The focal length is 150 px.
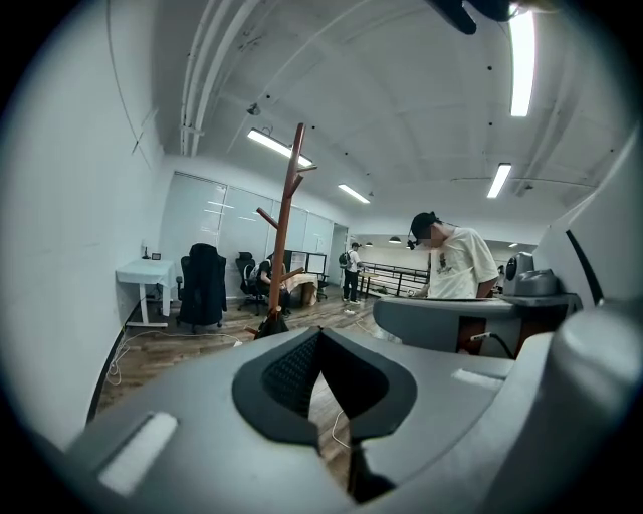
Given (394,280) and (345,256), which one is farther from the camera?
(394,280)

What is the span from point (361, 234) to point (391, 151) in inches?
107.79

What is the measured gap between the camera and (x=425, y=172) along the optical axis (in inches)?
122.55

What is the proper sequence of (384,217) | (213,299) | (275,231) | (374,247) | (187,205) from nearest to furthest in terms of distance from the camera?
1. (213,299)
2. (187,205)
3. (275,231)
4. (384,217)
5. (374,247)

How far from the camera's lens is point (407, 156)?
274.0 cm

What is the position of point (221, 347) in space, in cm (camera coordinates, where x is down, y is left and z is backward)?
(104.0, 110.6, -132.2)

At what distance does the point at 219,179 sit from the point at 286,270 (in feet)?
7.177

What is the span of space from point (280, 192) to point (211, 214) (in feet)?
5.233

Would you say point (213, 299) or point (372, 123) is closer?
point (213, 299)

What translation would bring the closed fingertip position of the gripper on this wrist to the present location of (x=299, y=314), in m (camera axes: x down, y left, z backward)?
(1.079, 0.419, -2.548)

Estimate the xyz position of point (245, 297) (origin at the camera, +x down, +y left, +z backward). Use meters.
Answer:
(0.941, 1.628, -2.949)

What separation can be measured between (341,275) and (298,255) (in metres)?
2.434

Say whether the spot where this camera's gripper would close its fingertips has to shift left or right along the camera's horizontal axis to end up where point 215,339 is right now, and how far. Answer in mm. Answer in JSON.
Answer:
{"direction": "left", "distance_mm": 1264}

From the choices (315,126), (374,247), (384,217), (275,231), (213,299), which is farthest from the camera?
(374,247)

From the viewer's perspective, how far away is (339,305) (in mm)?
3415

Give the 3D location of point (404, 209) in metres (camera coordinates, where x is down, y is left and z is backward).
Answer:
(-1.313, -2.429, -4.058)

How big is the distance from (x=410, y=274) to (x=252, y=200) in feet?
15.502

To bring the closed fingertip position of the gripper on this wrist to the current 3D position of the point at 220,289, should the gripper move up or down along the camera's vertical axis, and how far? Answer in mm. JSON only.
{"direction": "down", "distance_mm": 380}

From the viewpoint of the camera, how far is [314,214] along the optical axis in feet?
13.680

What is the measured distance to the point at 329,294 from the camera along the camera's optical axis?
166.97 inches

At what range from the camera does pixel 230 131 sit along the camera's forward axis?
7.008 feet

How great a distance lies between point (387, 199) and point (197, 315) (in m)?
5.231

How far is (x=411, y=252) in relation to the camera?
15.378ft

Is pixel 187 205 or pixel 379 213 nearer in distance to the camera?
pixel 187 205

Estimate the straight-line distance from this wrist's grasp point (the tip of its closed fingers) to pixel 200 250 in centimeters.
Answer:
187.5

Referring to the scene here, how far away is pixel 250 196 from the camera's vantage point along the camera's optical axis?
9.288 feet

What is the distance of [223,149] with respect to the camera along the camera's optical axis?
2.238 m
